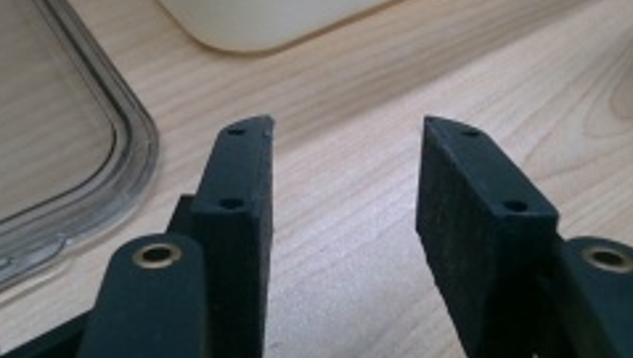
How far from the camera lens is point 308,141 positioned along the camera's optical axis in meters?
0.17

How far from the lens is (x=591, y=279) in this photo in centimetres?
6.7

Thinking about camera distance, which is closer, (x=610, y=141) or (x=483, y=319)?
(x=483, y=319)

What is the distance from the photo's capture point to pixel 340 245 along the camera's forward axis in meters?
0.15

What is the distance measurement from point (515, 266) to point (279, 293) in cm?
7.5

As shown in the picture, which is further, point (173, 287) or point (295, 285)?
point (295, 285)

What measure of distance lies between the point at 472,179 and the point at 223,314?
0.128 ft

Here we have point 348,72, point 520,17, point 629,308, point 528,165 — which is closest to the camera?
point 629,308

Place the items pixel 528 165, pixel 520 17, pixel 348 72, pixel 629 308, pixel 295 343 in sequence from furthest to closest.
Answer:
pixel 520 17
pixel 348 72
pixel 528 165
pixel 295 343
pixel 629 308

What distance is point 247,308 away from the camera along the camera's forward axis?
0.254 ft

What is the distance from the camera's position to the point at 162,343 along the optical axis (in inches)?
2.23

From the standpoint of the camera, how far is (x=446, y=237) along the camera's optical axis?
0.303 ft

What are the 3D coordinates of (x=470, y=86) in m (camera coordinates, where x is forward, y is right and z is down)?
(0.191, 0.051, -0.031)

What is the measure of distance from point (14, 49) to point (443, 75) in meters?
0.15

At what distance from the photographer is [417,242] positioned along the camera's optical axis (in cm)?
15.1

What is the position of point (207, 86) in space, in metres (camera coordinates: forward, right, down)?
(0.185, -0.036, -0.031)

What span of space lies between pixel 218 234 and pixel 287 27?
129 mm

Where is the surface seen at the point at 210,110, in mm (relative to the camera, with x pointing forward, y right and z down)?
(178, -34, -22)

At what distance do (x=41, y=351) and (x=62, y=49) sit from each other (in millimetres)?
154

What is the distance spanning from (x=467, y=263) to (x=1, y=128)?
0.14 metres

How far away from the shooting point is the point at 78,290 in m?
0.14

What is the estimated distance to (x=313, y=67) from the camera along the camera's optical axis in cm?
19.4

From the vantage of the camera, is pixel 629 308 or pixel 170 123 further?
pixel 170 123
